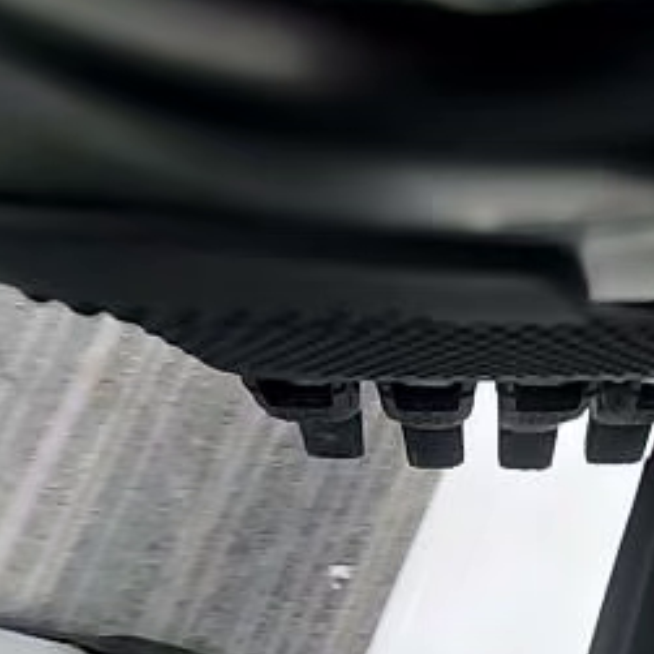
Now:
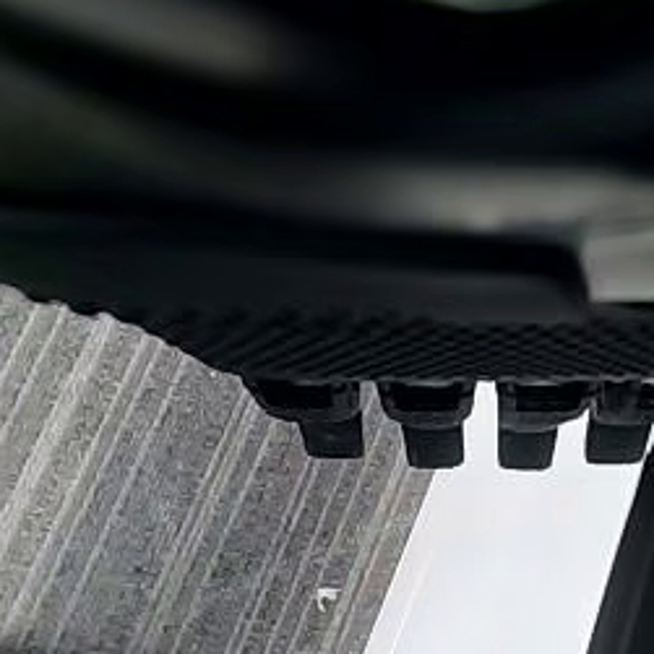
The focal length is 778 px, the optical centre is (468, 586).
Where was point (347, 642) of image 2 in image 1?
[360, 621]
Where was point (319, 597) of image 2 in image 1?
[333, 576]
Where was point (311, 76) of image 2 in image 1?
on the gripper
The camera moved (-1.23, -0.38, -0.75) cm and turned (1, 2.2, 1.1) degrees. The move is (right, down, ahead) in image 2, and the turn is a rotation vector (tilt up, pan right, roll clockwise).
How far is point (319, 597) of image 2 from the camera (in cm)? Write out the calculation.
Match in image 1: (333, 576)
Lens distortion: small
Corrected for the turn = (333, 576) rotated by (-1, -2.2, -1.1) degrees = (302, 592)
Parallax in x = 302 - 319 = -17 px
Pixels from centre = 302 - 468 = -166 px
Depth = (focal length * move right - pixels from centre * move ahead) / parallax = (778 * (-1.23) - (-166) * (-0.75)) / (-17) = (-956.94 - 124.5) / (-17) = -1081.44 / (-17) = 63.6 cm
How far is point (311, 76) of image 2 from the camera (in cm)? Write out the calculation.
Match in image 1: it moves with the camera, so can't triangulate
Estimated depth: about 4.6 cm
